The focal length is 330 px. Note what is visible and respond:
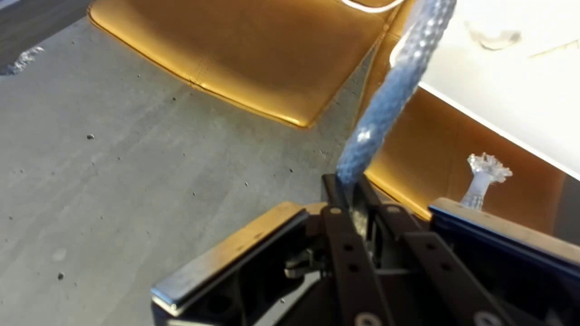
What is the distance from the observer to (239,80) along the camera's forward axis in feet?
1.55

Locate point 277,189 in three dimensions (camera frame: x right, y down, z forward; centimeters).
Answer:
(-1.9, 4.3, 55.3)

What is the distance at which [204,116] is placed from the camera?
0.58 meters

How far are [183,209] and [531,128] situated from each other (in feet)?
1.80

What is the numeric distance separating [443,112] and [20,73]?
702 millimetres

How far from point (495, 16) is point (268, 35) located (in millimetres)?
344

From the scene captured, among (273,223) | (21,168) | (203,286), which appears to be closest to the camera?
(203,286)

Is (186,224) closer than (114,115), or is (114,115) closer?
(186,224)

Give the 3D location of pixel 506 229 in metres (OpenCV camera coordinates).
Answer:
(0.073, 0.022, 0.112)

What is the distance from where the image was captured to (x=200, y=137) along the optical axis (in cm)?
55.6

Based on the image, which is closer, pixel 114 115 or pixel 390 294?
pixel 390 294

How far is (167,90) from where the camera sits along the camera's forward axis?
0.59 m

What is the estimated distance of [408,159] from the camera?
0.52 m

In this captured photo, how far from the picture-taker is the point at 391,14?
21.65 inches

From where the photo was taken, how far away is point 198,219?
0.48 metres

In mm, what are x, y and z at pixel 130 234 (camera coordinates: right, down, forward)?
(-211, 95, 443)

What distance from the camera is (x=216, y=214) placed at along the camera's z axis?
490 mm

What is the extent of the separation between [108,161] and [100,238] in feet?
0.39

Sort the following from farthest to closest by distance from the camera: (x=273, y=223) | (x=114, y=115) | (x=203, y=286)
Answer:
(x=114, y=115), (x=273, y=223), (x=203, y=286)

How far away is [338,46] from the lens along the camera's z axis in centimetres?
52.9

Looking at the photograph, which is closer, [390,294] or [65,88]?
[390,294]

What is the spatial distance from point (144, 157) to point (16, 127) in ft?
0.59

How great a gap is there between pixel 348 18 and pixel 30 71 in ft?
1.73
